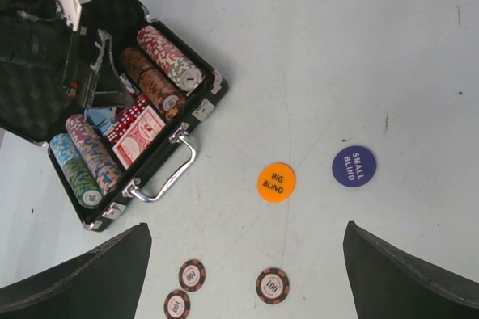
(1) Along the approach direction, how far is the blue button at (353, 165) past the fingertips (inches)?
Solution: 7.3
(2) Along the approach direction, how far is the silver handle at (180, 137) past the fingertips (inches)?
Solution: 11.0
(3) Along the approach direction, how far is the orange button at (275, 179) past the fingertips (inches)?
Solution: 7.8
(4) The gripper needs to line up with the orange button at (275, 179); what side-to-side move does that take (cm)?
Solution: right 3.4
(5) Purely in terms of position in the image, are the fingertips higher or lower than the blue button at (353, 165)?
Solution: lower
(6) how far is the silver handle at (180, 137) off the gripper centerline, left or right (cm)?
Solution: left 9.1
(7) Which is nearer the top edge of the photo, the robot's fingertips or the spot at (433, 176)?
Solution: the spot at (433, 176)
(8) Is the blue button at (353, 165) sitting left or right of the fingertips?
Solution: right
